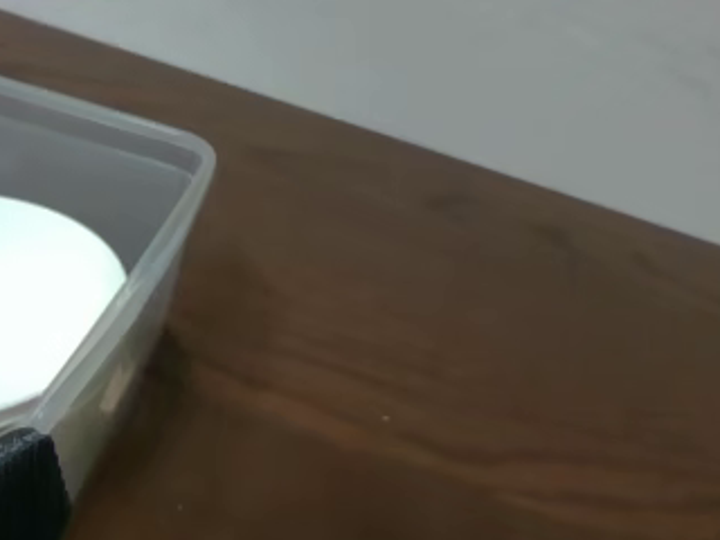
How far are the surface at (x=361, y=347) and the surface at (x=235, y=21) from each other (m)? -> 0.317
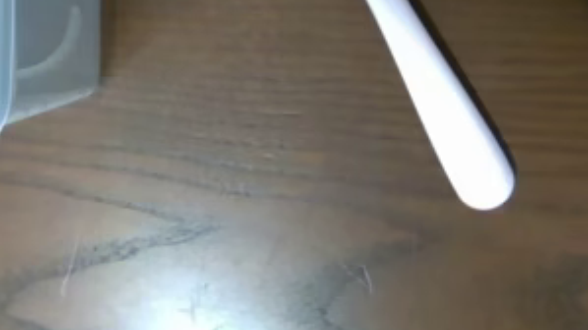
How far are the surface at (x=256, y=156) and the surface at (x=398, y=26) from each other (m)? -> 0.074
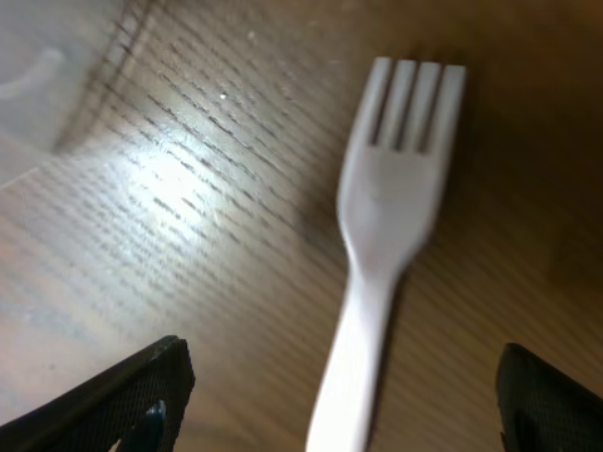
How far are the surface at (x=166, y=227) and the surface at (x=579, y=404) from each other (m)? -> 0.115
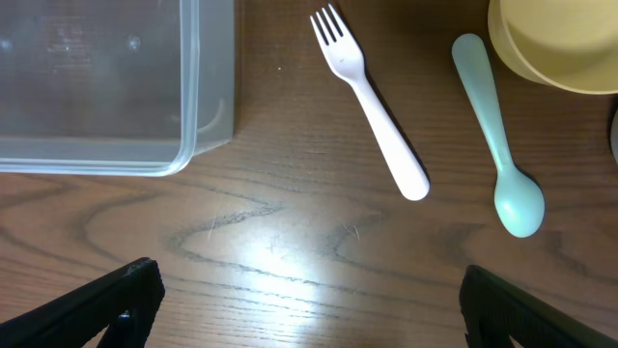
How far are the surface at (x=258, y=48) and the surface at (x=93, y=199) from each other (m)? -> 0.203
